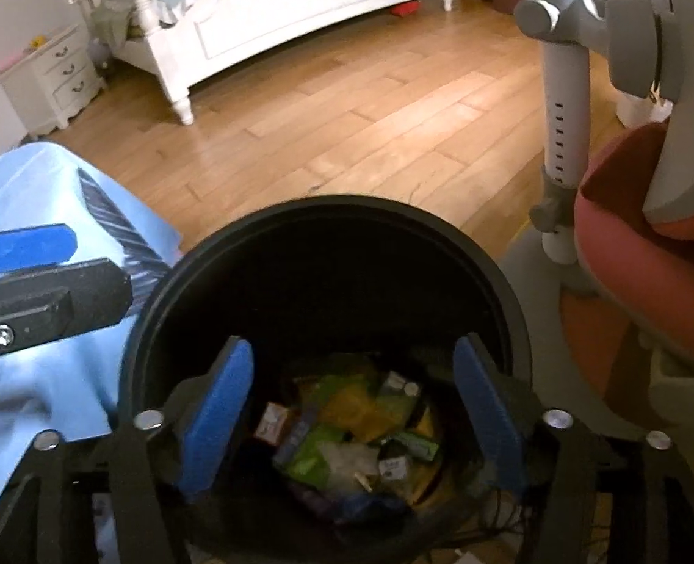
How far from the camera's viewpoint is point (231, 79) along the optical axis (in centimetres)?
159.3

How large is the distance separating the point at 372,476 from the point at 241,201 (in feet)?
2.783

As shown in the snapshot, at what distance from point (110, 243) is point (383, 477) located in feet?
1.120

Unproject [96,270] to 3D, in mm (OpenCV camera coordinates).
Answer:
(-72, -2, 91)

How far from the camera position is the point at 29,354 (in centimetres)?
12.5

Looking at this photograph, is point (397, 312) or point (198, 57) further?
point (198, 57)

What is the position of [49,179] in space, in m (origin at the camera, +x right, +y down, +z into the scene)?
(-0.204, -0.065, 0.192)

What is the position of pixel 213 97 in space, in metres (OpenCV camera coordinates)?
(-0.612, -0.832, 1.500)

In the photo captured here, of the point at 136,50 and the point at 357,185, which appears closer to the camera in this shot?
the point at 357,185

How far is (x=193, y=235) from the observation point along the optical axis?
973 millimetres

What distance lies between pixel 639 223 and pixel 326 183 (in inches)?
32.90

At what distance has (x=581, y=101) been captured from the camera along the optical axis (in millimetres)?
385

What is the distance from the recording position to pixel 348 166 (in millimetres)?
1044

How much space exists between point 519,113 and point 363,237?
3.677 ft

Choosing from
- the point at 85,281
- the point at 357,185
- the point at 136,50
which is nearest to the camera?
the point at 85,281

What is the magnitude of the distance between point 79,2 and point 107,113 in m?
1.434

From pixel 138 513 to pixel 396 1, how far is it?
7.809 ft

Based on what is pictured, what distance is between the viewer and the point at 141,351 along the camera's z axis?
23.9cm

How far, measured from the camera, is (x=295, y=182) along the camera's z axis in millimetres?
1036

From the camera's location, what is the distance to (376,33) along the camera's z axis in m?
1.723

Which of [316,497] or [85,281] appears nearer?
[85,281]

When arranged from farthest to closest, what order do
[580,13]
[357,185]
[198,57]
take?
[198,57] > [357,185] > [580,13]

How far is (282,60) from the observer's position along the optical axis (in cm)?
164.3
